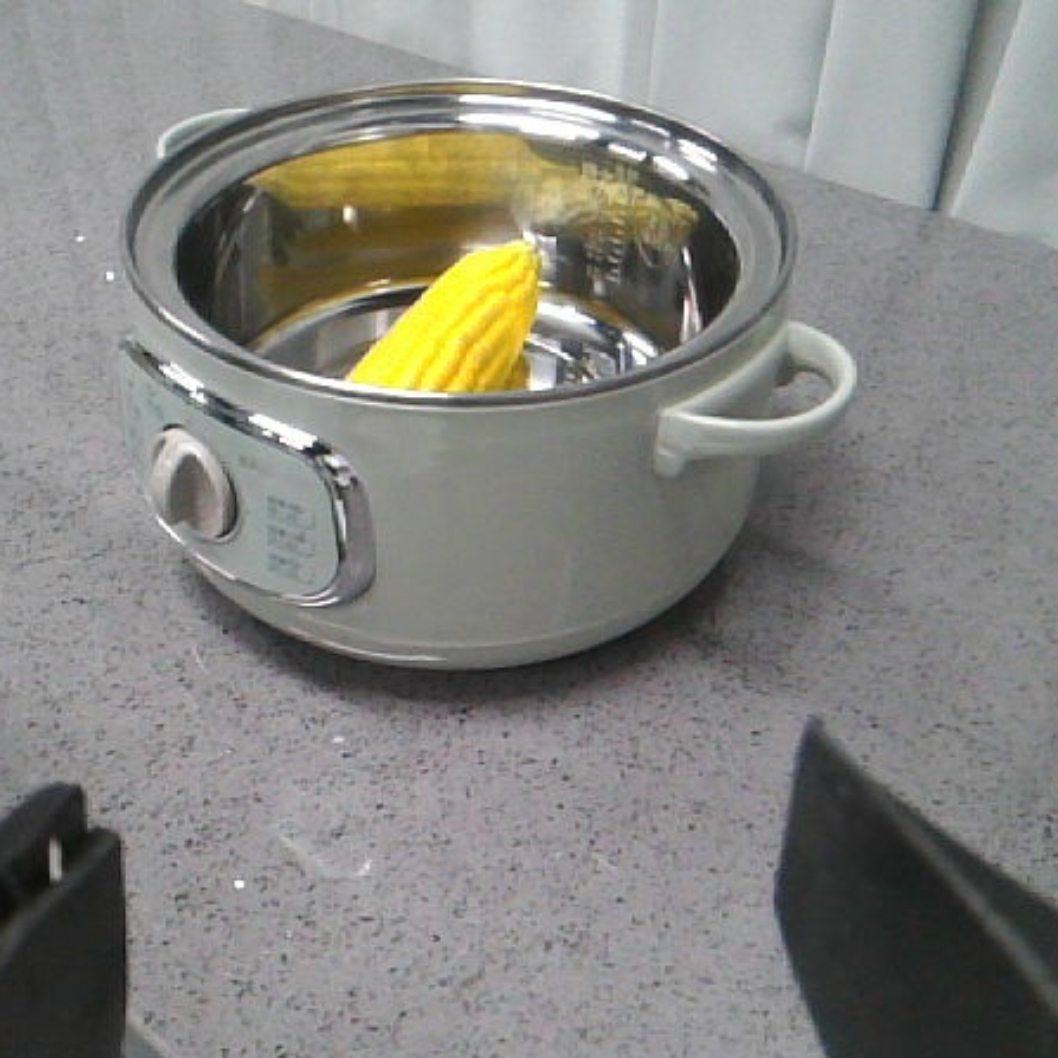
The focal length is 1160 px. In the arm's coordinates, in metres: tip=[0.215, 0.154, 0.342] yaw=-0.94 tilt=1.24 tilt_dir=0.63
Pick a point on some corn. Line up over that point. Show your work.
Corn: at (457, 342)
Where the gripper would land: below the picture
Gap right in the picture ≈ 0.008 m
Gap up in the picture ≈ 0.314 m
Picture right, in the arm's axes = (cos(yaw), sin(yaw)) = (cos(-0.94), sin(-0.94)) = (0.590, -0.808)
Picture up, in the arm's axes = (-sin(yaw), cos(yaw)) = (0.808, 0.590)
Move = gap right × picture right + gap up × picture up = 0.008 × (0.590, -0.808) + 0.314 × (0.808, 0.590) = (0.258, 0.179) m
Target = tip + move = (0.215, 0.154) + (0.258, 0.179) = (0.473, 0.333) m
Distance to move = √(0.258² + 0.179²) = 0.314 m
Lined up to begin with (within 0.02 m)? 0.314 ≥ 0.02, so no
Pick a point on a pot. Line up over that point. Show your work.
Pot: at (394, 526)
Where the gripper would land: below the picture
Gap right in the picture ≈ -0.015 m
Gap up in the picture ≈ 0.212 m
Picture right, in the arm's axes = (cos(yaw), sin(yaw)) = (cos(-0.94), sin(-0.94)) = (0.590, -0.808)
Picture up, in the arm's axes = (-sin(yaw), cos(yaw)) = (0.808, 0.590)
Move = gap right × picture right + gap up × picture up = -0.015 × (0.590, -0.808) + 0.212 × (0.808, 0.590) = (0.162, 0.137) m
Target = tip + move = (0.215, 0.154) + (0.162, 0.137) = (0.377, 0.291) m
Distance to move = √(0.162² + 0.137²) = 0.212 m
Lined up to begin with (within 0.02 m)? 0.212 ≥ 0.02, so no
